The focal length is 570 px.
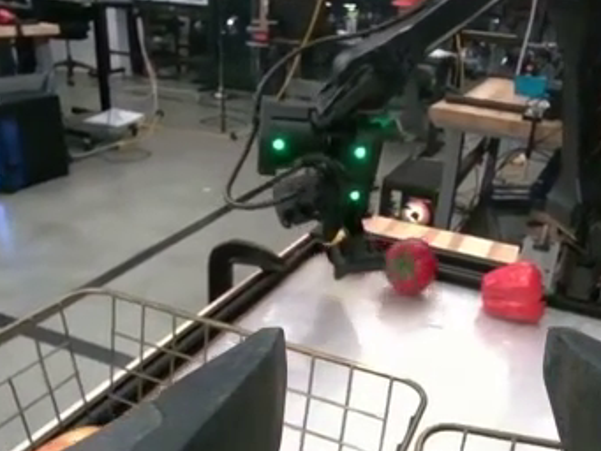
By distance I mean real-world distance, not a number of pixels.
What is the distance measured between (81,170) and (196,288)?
5.866 feet

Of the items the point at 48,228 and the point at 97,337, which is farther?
the point at 48,228

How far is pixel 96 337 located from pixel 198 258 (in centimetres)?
73.6

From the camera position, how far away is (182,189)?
145.15 inches

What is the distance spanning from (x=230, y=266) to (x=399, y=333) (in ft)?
0.80

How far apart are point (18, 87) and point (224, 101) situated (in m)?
2.00

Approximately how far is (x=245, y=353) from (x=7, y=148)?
3.76 metres

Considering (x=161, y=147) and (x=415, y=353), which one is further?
(x=161, y=147)

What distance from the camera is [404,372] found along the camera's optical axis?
581 millimetres

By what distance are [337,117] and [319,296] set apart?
0.24 meters

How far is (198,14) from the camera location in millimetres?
5045

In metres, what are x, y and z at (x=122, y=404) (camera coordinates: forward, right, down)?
(0.522, -0.158, 0.161)

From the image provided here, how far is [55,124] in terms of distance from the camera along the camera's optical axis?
143.87 inches

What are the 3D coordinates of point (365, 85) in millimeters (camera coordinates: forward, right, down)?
(576, 67, -140)

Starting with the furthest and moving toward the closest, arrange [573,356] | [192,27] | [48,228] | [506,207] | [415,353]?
1. [192,27]
2. [48,228]
3. [506,207]
4. [415,353]
5. [573,356]

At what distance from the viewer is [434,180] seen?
93.43 inches

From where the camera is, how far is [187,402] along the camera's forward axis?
7.4 centimetres

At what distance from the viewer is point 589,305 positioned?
69.6 centimetres

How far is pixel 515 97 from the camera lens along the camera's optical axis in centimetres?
214.5

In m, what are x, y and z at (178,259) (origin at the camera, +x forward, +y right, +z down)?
(2.787, -0.568, 0.167)

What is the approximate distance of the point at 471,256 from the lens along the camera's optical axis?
2.687 ft

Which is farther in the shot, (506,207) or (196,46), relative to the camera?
(196,46)

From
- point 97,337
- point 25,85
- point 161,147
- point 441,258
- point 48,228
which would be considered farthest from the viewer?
point 161,147
